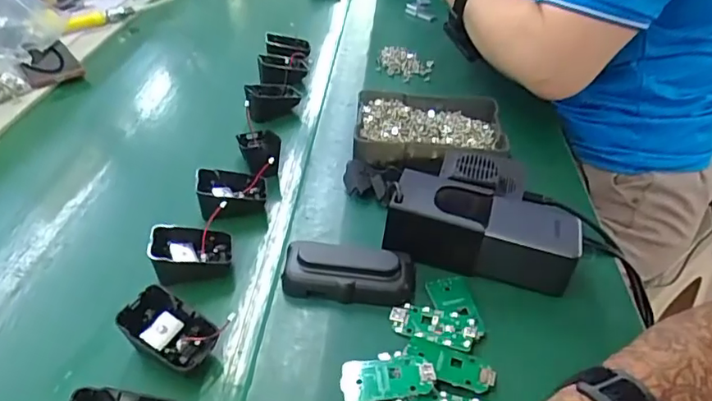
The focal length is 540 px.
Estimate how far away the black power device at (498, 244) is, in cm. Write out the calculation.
Endpoints: (388, 209), (579, 260)
Real span ≈ 16.9 cm
Apparent span = √((579 − 388)² + (260 − 209)²) = 198 px
Depth = focal length × real span ÷ apparent span = 540 × 16.9 ÷ 198 = 46.1 cm
